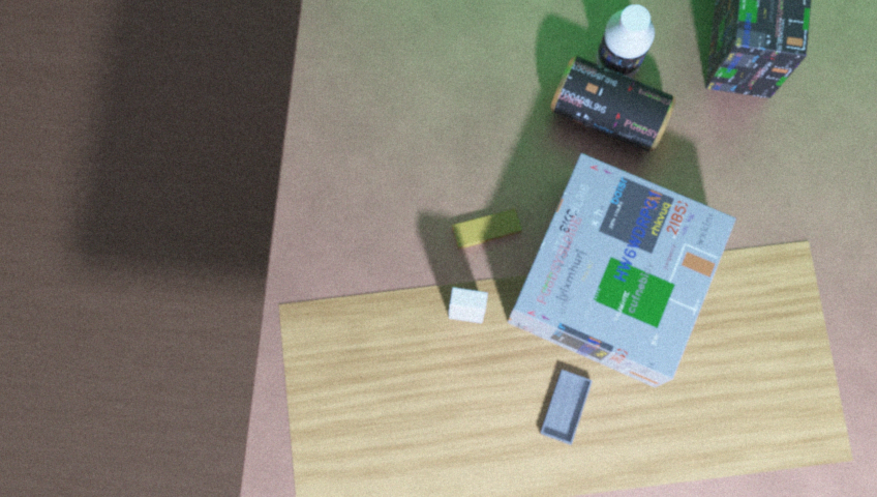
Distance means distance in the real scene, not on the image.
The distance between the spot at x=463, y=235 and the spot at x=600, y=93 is 0.210 meters.
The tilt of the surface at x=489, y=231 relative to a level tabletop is 0 degrees.
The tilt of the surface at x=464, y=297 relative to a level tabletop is 0 degrees.
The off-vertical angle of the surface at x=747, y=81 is 0 degrees.
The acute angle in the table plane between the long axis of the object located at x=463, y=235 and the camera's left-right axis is 15 degrees.
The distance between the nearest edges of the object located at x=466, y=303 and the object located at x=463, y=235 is 0.058 meters.
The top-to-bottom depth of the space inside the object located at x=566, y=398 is 0.010 meters.
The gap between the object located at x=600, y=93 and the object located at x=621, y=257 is 0.053 meters.
